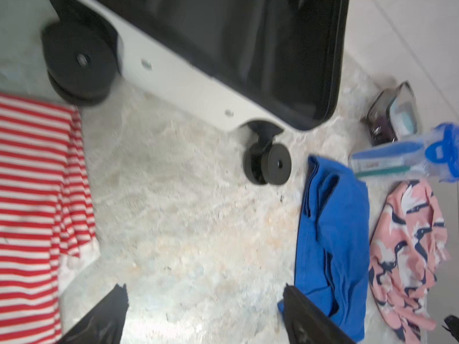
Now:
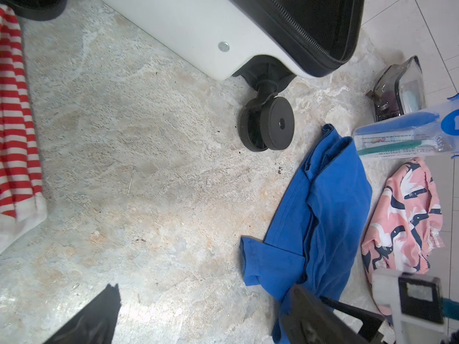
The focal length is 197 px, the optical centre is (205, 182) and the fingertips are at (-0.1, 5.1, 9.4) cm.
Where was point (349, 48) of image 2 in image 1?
[331, 106]
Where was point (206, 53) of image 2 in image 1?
[214, 116]
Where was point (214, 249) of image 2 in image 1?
[227, 272]
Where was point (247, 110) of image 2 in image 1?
[250, 153]
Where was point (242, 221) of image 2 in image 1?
[250, 246]
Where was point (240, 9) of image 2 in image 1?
[238, 93]
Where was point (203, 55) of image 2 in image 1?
[212, 116]
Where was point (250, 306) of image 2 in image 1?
[260, 321]
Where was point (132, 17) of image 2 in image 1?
[156, 92]
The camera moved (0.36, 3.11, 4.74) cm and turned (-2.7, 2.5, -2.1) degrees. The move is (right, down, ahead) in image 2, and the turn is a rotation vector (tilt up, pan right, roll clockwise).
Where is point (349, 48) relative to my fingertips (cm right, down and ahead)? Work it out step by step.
Same point in image 1: (331, 106)
Lens distortion: small
Corrected for the turn = (331, 106) rotated by (2.7, -2.5, 2.1) degrees = (324, 102)
Disparity in y = 102 - 48 = 54 px
Pixels from centre = 102 - 182 = -80 px
Depth = (focal length * move down - pixels from centre * move ahead) / disparity = (197 * 3.11 - (-80) * 4.74) / 54 = (612.67 - (-379.2)) / 54 = 991.87 / 54 = 18.4 cm
Right of the camera ≈ 13.6 cm
Down from the camera ≈ -11.8 cm
Offset = (right, down, depth) - fingertips = (13.6, -11.8, 18.4) - (-0.1, 5.1, 9.4) = (13.7, -16.9, 9.0) cm
Is that point where the fingertips would close? no
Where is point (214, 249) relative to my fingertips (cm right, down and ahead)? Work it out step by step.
Same point in image 1: (227, 272)
Lens distortion: small, but non-square pixels can throw off triangulation
Depth by eye ≈ 22.9 cm
Right of the camera ≈ 1.1 cm
Down from the camera ≈ 7.2 cm
Offset = (right, down, depth) - fingertips = (1.1, 7.2, 22.9) - (-0.1, 5.1, 9.4) = (1.2, 2.1, 13.5) cm
Is that point where the fingertips would close? no
